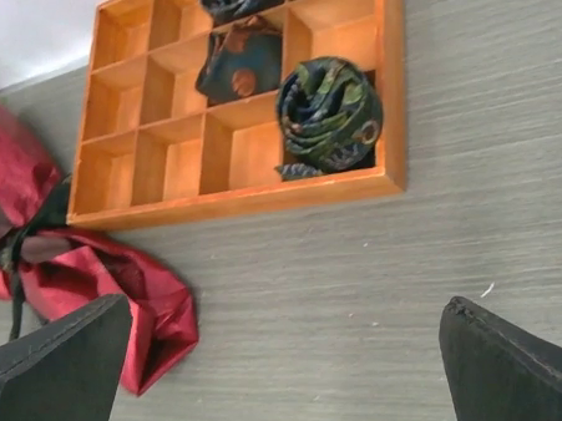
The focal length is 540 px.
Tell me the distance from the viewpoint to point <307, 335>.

43.9 cm

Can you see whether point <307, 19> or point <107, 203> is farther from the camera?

point <107, 203>

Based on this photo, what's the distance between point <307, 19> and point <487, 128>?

18.5 cm

